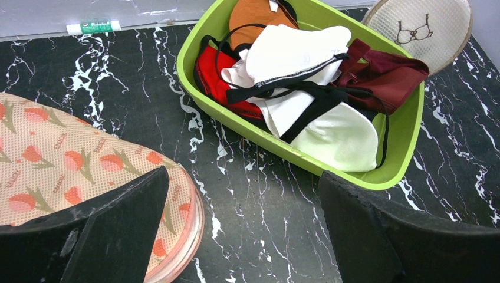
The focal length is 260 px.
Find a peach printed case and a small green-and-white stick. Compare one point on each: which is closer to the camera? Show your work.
Peach printed case: pixel (71, 159), depth ~ 31.2 cm
Small green-and-white stick: pixel (93, 26), depth ~ 42.5 cm
Depths: 31.2 < 42.5
Closer to the camera: peach printed case
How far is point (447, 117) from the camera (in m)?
0.503
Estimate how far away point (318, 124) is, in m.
0.343
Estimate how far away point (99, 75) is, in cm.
39.6
